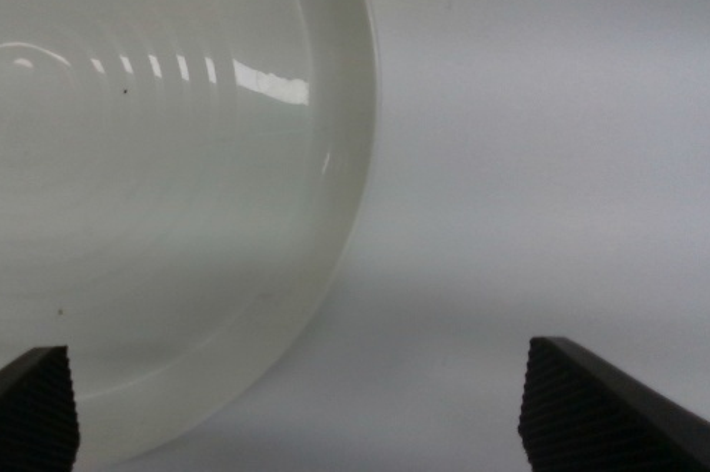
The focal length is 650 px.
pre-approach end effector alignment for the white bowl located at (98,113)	56 millimetres to the left, then 37 millimetres up
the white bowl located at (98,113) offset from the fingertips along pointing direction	74 millimetres
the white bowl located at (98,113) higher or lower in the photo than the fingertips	higher
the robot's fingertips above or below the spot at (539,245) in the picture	below
